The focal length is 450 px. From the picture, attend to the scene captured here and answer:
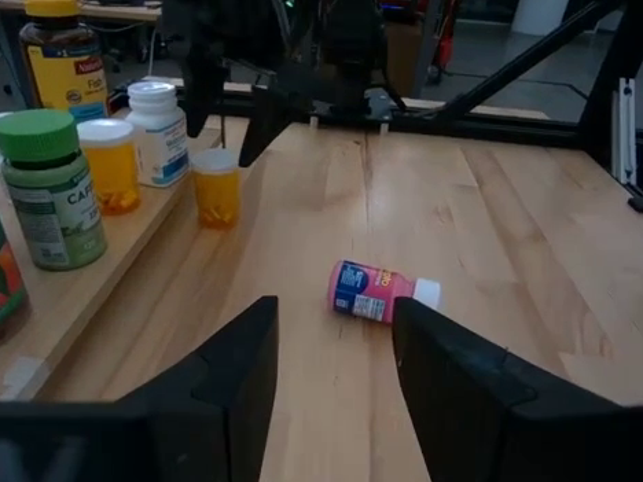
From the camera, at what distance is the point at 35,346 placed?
0.23 metres

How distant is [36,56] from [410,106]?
20.61 inches

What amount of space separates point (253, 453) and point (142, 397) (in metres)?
0.03

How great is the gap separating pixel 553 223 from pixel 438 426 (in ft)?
1.54

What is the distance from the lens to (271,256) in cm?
39.6

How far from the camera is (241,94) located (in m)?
0.72

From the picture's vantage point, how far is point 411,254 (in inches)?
16.35

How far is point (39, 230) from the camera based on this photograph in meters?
0.27

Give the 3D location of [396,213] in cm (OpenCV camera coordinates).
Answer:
(7.9, -2.9, 47.7)

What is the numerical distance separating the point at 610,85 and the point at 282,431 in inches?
25.86

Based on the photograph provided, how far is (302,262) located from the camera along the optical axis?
390 millimetres

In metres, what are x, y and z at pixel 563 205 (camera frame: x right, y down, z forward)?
(0.283, -0.042, 0.530)

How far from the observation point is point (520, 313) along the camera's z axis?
0.36 m

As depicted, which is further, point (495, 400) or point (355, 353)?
point (355, 353)

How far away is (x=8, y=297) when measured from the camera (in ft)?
0.76

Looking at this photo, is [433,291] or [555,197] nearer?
[433,291]

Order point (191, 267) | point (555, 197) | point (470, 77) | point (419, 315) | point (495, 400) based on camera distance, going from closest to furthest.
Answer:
point (495, 400) → point (419, 315) → point (191, 267) → point (555, 197) → point (470, 77)

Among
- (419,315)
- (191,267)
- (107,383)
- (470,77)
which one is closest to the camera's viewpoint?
(419,315)

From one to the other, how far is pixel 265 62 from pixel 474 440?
343 millimetres

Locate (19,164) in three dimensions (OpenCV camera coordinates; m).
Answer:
(-0.173, -0.044, 0.246)

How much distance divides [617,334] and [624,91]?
1.405ft

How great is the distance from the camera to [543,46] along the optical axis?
2.030ft
